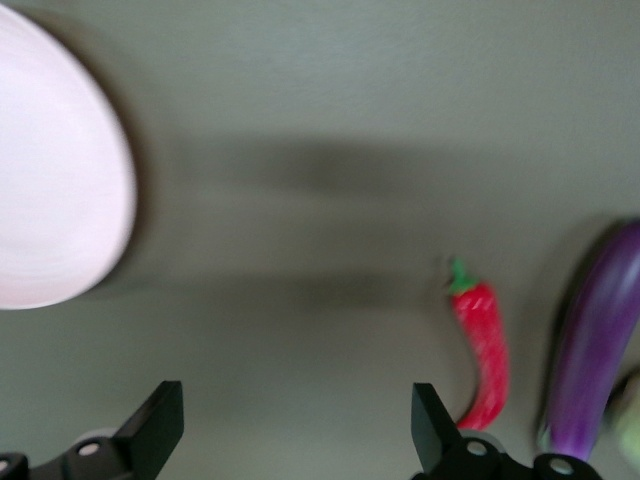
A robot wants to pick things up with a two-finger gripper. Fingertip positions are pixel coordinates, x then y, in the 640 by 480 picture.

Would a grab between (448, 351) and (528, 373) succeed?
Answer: Yes

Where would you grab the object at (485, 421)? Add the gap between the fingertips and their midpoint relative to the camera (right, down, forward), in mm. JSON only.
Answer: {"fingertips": [[462, 366], [518, 358]], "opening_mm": 44, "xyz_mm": [135, 95, 310]}

